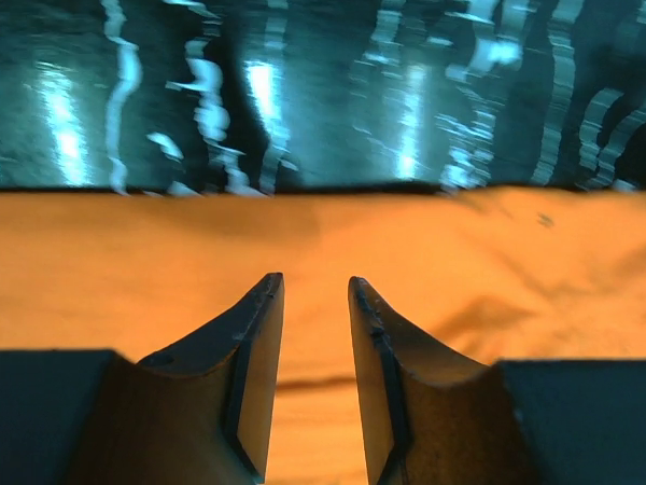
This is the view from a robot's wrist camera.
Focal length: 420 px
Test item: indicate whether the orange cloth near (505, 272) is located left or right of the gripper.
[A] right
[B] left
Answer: A
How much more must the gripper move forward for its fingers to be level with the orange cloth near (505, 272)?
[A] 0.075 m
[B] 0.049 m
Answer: B
